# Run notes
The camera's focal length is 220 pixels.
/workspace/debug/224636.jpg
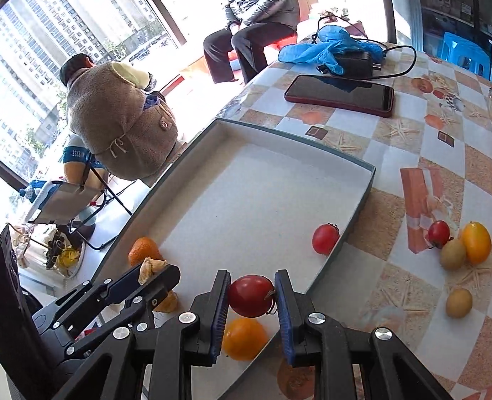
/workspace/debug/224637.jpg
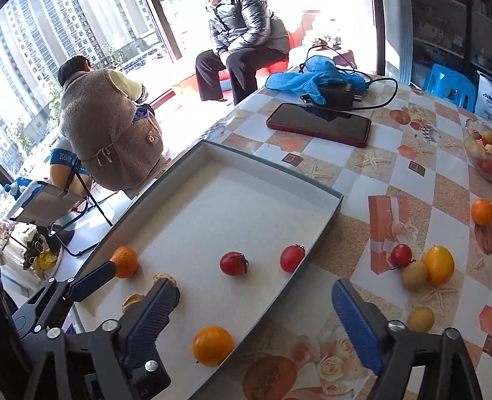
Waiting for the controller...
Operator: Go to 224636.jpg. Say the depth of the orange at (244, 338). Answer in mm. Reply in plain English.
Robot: Looks like 134 millimetres.
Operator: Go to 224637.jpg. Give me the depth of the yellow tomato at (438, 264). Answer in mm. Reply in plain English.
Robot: Close to 131 millimetres.
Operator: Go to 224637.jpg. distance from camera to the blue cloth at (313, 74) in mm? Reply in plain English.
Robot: That's 333 millimetres.
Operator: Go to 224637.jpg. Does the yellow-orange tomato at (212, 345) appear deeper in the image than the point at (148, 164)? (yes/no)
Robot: no
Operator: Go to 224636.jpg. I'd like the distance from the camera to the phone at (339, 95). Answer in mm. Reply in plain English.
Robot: Roughly 266 millimetres.
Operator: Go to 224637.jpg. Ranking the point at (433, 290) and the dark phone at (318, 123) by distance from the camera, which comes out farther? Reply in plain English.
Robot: I think the dark phone at (318, 123).
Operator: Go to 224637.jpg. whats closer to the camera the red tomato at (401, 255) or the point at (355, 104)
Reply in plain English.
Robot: The red tomato at (401, 255), by the look of it.
